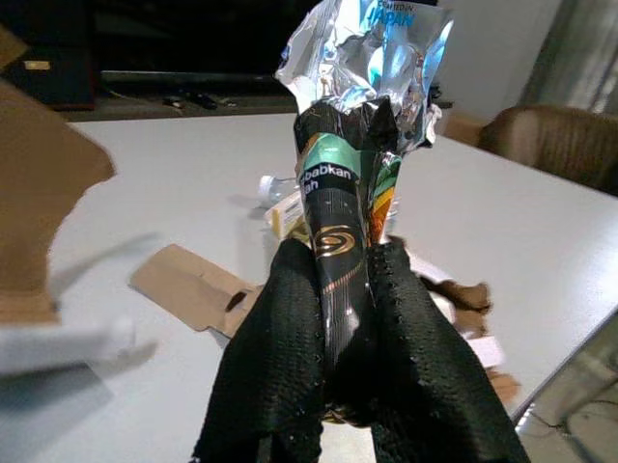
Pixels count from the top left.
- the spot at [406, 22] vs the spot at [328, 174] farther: spot at [406, 22]
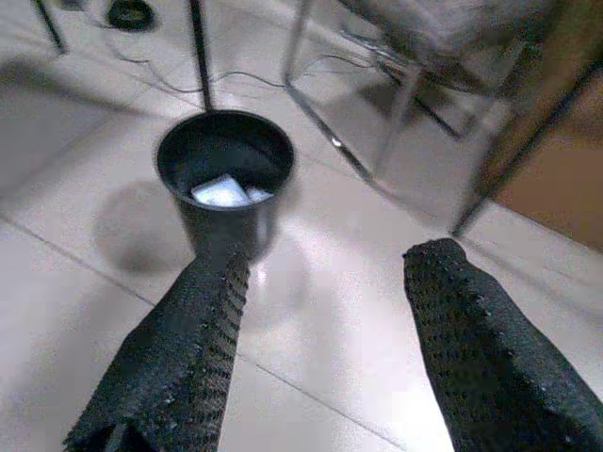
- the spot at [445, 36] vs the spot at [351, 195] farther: spot at [351, 195]
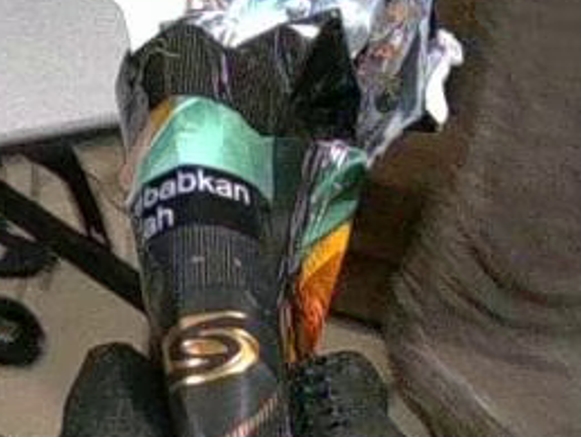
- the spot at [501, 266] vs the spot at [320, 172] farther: spot at [501, 266]
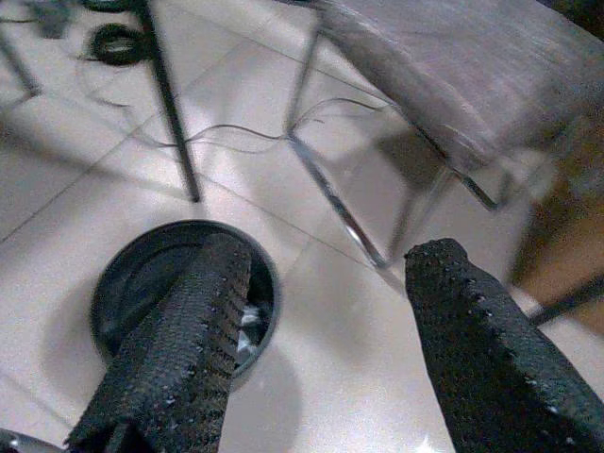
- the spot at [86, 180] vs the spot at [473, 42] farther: spot at [86, 180]
